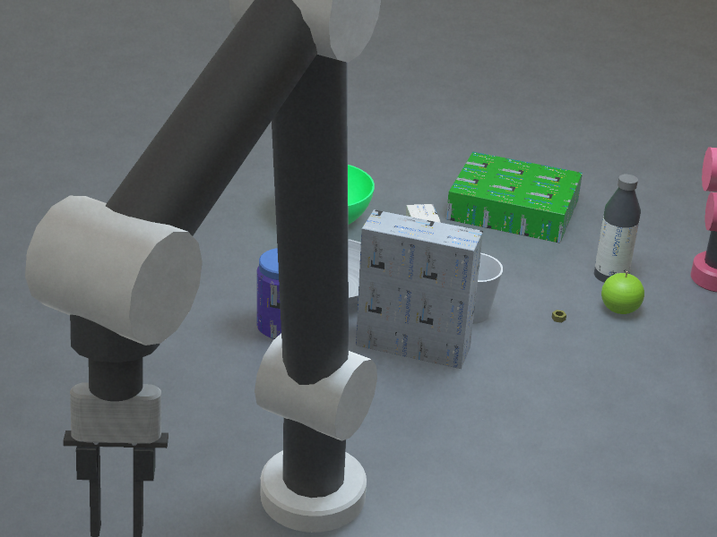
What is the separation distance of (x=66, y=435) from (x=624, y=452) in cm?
84.3

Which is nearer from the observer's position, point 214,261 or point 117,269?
point 117,269

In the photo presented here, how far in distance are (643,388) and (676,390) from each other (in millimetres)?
48

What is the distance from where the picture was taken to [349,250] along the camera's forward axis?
2068 mm

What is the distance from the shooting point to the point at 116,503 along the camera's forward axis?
1590mm

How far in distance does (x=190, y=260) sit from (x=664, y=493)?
2.737ft

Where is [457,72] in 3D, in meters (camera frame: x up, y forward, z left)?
(0.425, 2.760, -0.215)

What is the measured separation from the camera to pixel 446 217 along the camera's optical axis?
2218mm

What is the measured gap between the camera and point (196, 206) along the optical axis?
1.10m

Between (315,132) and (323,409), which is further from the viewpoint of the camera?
(323,409)

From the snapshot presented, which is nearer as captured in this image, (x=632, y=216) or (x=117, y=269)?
(x=117, y=269)

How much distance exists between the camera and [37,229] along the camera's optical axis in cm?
106.6

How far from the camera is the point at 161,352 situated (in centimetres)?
186.1

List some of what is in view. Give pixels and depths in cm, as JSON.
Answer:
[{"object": "box", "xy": [418, 287], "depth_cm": 180.6}]

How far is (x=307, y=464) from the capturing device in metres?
1.54

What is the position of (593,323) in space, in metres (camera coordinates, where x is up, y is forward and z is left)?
(-0.085, 1.971, -0.365)

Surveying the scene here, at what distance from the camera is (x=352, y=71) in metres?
2.74

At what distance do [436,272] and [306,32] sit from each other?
67.2 cm
